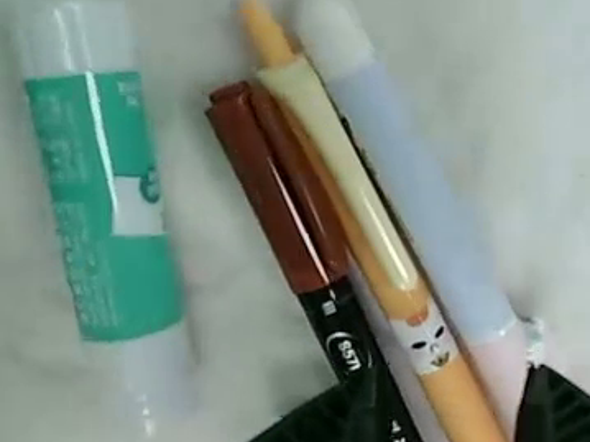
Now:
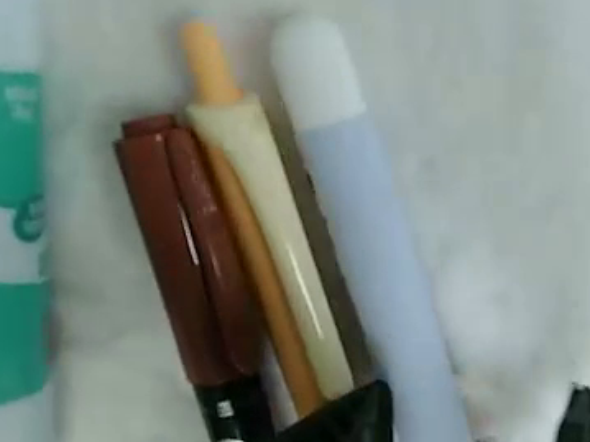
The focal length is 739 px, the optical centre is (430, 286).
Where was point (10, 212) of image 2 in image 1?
[137, 180]
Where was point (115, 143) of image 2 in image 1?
[207, 111]
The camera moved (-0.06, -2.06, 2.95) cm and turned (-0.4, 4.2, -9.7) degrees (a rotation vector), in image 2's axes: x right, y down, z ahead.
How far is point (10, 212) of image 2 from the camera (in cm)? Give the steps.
In image 1: (137, 180)
Lens distortion: small
Corrected for the turn = (137, 180) rotated by (0.4, -4.2, 9.7) degrees = (96, 117)
Parallax in y = 117 − 212 = -95 px
Pixels from centre = 117 − 286 = -169 px
Depth = (focal length × move down − pixels from centre × move ahead) / parallax = (739 × (-2.06) − (-169) × 2.95) / (-95) = (-1522.34 − (-498.55)) / (-95) = -1023.79 / (-95) = 10.8 cm
